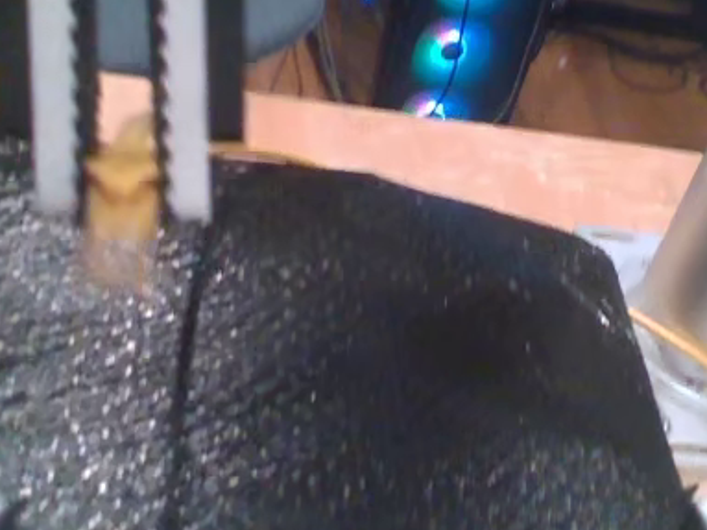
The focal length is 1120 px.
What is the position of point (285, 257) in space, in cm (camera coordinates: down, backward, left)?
(-0.3, -49.7, 3.0)

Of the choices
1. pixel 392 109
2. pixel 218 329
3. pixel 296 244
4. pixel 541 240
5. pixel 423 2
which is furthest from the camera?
pixel 392 109

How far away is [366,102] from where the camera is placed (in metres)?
1.851

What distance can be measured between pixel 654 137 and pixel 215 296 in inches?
69.07

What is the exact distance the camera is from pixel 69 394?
0.423 m

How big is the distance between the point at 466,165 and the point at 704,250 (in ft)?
0.631

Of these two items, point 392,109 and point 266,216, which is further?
point 392,109

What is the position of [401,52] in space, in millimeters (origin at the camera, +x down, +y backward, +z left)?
(-318, -1674, -72)

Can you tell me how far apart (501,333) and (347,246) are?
0.261 ft

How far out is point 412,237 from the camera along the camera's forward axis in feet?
1.721

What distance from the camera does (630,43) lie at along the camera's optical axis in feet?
7.672

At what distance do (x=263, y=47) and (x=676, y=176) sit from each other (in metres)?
0.664

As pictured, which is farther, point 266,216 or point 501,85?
point 501,85

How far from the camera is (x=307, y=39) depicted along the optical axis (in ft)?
6.759

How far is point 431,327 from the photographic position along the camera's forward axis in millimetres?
484

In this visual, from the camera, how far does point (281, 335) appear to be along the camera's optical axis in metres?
0.463

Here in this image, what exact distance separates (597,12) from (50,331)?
208.2cm

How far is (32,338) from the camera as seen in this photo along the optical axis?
437 mm

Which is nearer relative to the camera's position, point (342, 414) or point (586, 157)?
point (342, 414)

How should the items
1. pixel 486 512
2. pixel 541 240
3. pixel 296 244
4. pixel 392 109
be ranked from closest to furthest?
pixel 486 512 → pixel 296 244 → pixel 541 240 → pixel 392 109

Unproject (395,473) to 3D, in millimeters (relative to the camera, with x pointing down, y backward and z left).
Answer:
(78, -425, -16)

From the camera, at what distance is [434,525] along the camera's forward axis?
412 millimetres
